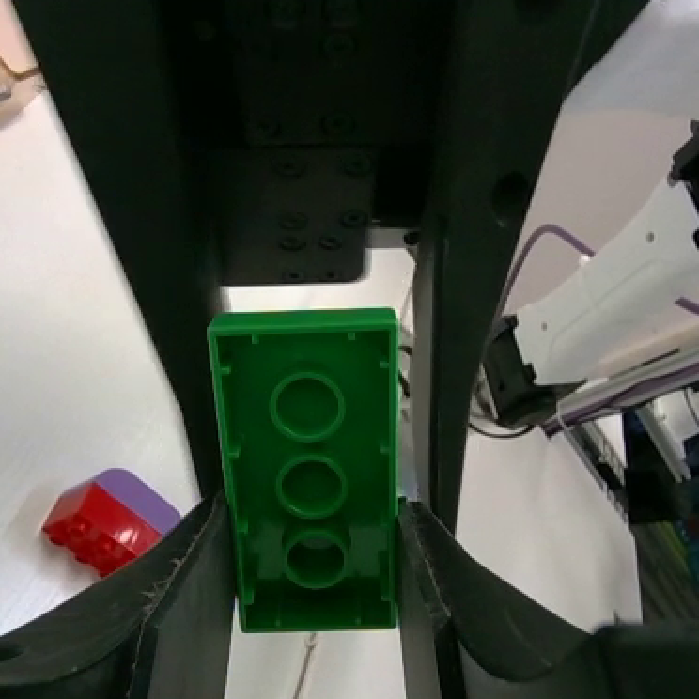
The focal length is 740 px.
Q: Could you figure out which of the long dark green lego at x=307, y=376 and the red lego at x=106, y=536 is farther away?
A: The red lego
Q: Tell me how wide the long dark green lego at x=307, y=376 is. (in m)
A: Approx. 0.031 m
